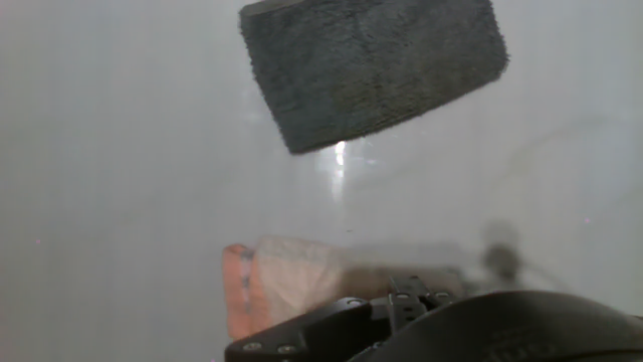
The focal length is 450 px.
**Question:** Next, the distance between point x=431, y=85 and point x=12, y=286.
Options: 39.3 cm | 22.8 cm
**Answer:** 39.3 cm

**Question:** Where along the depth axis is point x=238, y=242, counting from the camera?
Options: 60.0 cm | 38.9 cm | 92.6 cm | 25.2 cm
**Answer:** 38.9 cm

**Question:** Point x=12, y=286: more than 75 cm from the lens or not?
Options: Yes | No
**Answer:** No

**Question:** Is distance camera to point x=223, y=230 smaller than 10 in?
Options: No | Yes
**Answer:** No

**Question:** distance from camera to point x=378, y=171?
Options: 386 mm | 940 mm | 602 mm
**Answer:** 386 mm

